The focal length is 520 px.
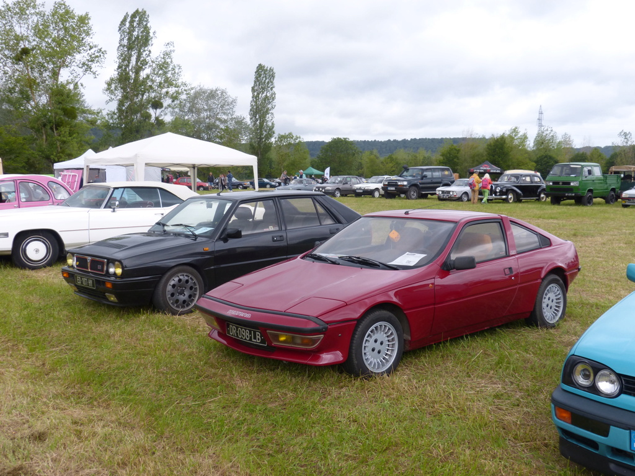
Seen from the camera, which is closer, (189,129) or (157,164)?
(157,164)

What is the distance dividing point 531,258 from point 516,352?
1.03 metres

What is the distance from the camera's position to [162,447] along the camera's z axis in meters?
3.12

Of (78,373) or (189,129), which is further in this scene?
(189,129)

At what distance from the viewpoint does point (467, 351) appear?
15.1ft

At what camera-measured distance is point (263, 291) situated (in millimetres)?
4250

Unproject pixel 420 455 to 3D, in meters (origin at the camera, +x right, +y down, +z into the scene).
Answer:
(0.59, 1.24, 2.97)

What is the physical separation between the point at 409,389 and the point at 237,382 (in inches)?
51.5

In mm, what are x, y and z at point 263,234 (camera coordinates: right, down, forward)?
(-679, -43, 6586)

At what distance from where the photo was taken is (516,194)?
2614 cm

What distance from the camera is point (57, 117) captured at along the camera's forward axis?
115ft

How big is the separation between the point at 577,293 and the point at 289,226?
3906 mm

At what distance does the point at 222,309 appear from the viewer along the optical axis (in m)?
4.16

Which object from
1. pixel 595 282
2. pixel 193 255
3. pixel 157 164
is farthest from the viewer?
pixel 157 164

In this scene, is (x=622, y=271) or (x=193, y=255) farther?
(x=622, y=271)

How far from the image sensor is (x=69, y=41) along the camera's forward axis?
4000cm

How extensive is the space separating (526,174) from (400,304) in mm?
25099

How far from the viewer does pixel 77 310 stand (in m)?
6.06

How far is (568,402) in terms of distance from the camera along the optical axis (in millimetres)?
2629

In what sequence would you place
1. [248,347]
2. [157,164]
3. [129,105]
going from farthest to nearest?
[129,105] > [157,164] > [248,347]

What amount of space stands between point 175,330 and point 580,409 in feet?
12.9

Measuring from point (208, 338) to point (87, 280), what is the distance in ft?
5.98

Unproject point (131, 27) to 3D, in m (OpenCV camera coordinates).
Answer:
(-17.08, -19.30, 47.69)
